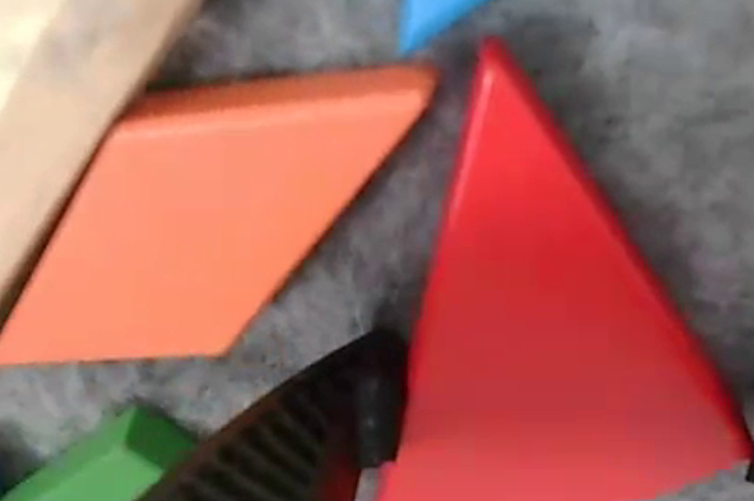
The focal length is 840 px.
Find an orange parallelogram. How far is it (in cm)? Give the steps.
Location: (212, 221)
Endpoints: (109, 130), (287, 278)
Span in pixels = √((287 - 109)² + (278 - 130)²) = 231 px
True span ≈ 2.5 cm
Distance from the camera = focal length · true span / span in pixels = 840 · 2.5 / 231 = 9.1 cm
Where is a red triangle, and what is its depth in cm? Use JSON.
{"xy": [549, 288], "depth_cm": 9.9}
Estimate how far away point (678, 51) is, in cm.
8.9
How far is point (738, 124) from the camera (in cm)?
9.3
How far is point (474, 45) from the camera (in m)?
0.090
